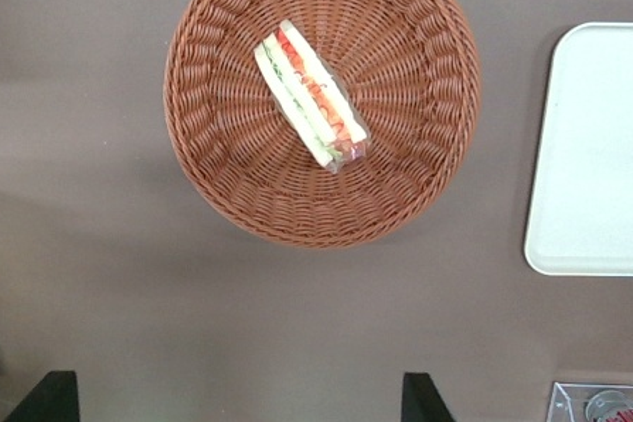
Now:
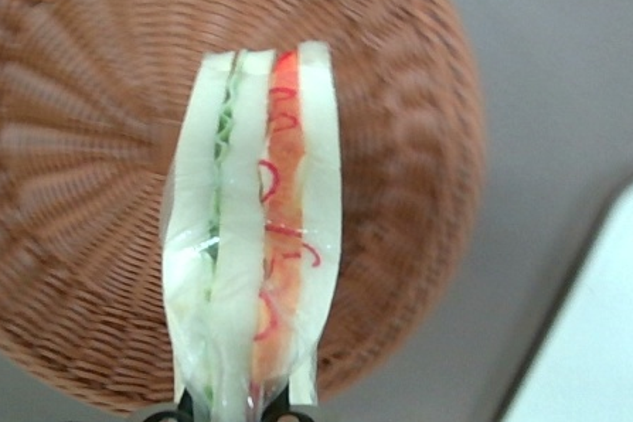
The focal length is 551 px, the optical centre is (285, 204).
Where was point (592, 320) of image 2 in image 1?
[564, 122]
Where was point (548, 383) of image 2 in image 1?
[552, 166]
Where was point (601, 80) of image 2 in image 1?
out of view
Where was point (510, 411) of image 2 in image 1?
[536, 190]
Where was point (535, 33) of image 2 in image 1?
out of view
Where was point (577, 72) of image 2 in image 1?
out of view
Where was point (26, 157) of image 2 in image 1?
[233, 130]
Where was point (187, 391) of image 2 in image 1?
on the gripper
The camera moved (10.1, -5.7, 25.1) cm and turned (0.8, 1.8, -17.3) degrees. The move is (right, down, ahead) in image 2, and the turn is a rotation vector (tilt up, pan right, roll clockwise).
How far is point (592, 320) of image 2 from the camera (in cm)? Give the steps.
Same point in image 1: (564, 122)
Lens distortion: small
Corrected for the turn = (564, 122) rotated by (-0.8, -1.8, 17.3) degrees = (553, 214)
Shift in y = 214 - 320 = -106 px
Pixels from centre = 214 - 204 = 10 px
Depth = (focal length * move down - pixels from centre * move ahead) / shift = (551 * (-5.7) - 10 * 25.1) / (-106) = (-3140.7 - 251) / (-106) = -3391.7 / (-106) = 32.0 cm
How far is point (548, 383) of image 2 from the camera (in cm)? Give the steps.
Same point in image 1: (552, 166)
Lens distortion: small
Corrected for the turn = (552, 166) rotated by (-0.8, -1.8, 17.3) degrees = (529, 251)
Shift in y = 251 - 383 = -132 px
Pixels from centre = 251 - 204 = 47 px
Depth = (focal length * move down - pixels from centre * move ahead) / shift = (551 * (-5.7) - 47 * 25.1) / (-132) = (-3140.7 - 1179.7) / (-132) = -4320.4 / (-132) = 32.7 cm
